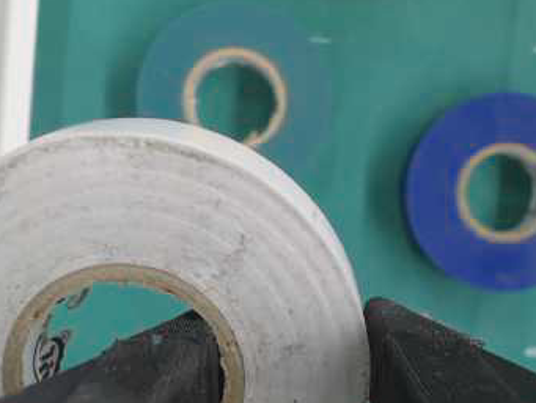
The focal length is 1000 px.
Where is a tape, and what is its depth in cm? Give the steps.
Pixel: (522, 128)
Opposite edges: (504, 93), (504, 288)
Apparent span = 288 - 93 = 195 px
Physical span ≈ 7.4 cm
Depth = focal length × physical span / apparent span = 1000 × 7.4 / 195 = 37.9 cm
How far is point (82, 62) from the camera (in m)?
0.385
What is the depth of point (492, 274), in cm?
38.2
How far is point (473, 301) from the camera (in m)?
0.401
